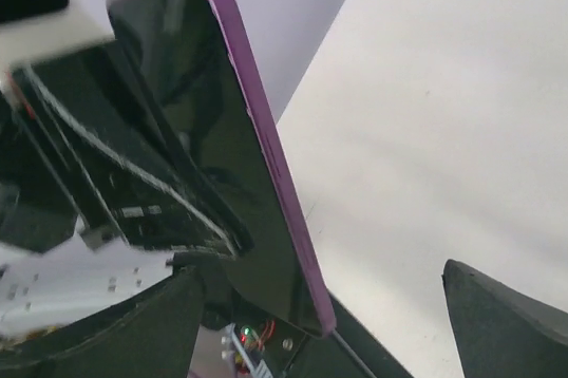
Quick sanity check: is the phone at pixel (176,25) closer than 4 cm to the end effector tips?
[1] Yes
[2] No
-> 2
